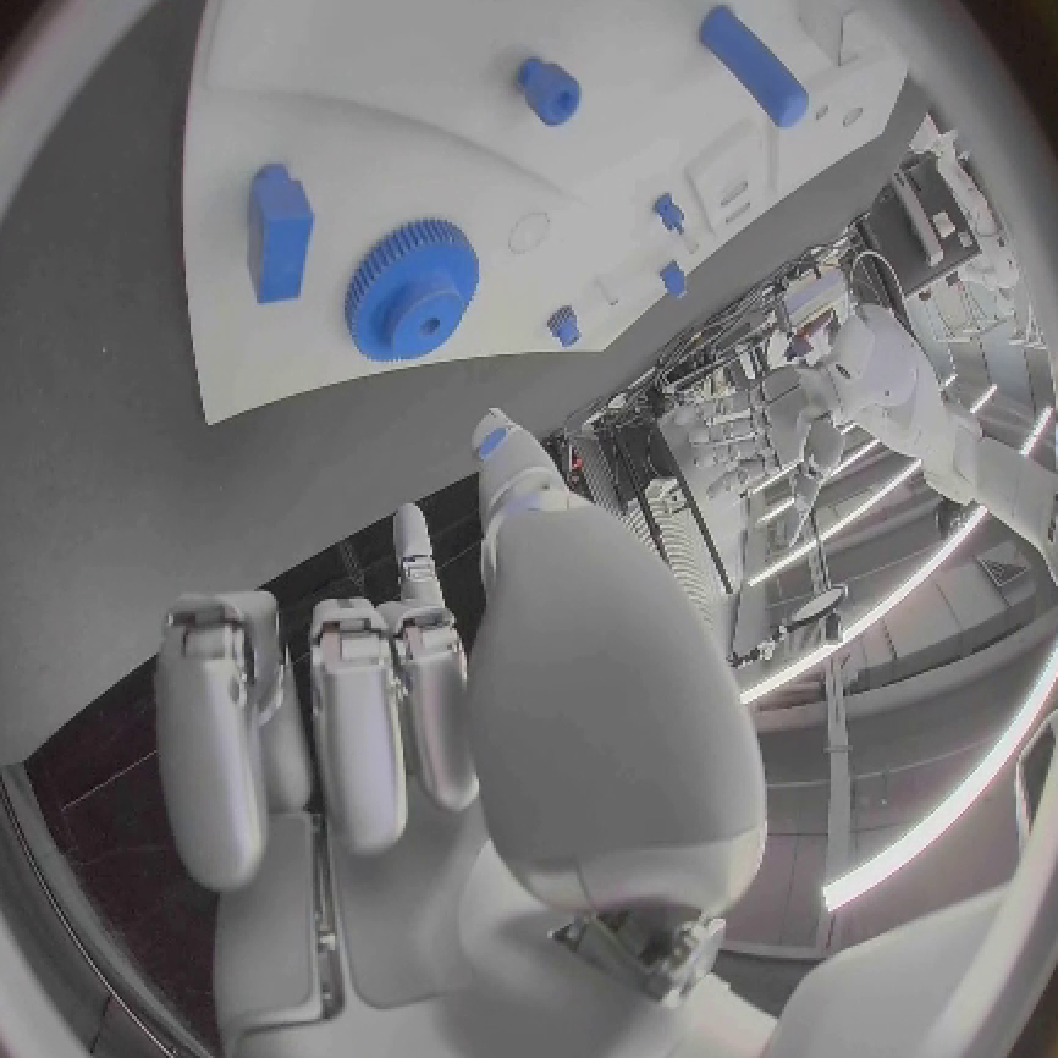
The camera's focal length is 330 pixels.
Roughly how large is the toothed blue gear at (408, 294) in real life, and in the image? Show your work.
Actual size ≈ 5.8 cm
Edges: (367, 357), (455, 225)
Size in the image = √((455 - 367)² + (357 - 225)²) = 159 px
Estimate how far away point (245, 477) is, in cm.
16.8
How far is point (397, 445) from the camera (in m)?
0.28
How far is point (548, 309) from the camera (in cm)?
20.5
